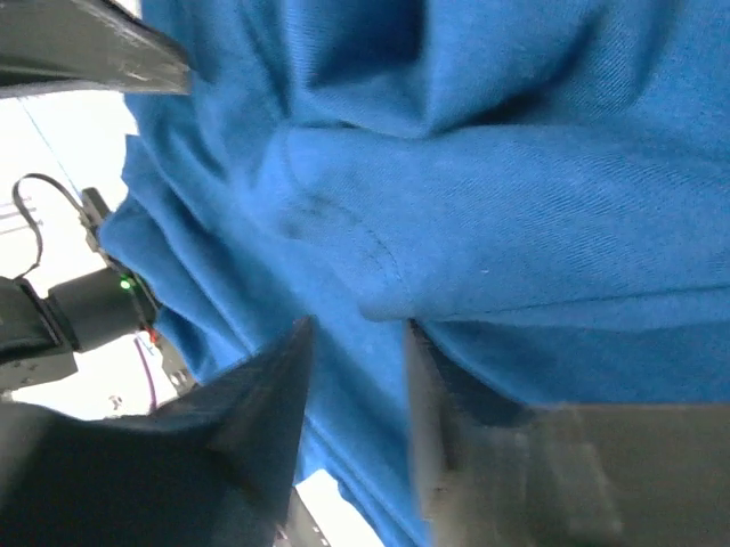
Measure how far the navy cloth at (497,171) is from the gripper's fingertips. Use a full sentence.
The separation between the fingertips and the navy cloth at (497,171) measures 75 mm.

